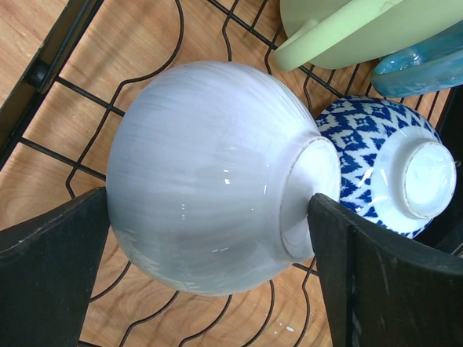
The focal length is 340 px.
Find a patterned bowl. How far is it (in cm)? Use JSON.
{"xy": [396, 160], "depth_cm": 20.3}
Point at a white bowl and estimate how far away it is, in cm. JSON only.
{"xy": [223, 158], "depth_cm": 12.0}
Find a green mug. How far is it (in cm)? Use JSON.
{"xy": [357, 13], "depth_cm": 15.8}
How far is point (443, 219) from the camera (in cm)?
24.7
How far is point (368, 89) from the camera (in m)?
0.258
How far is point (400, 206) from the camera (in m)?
0.204
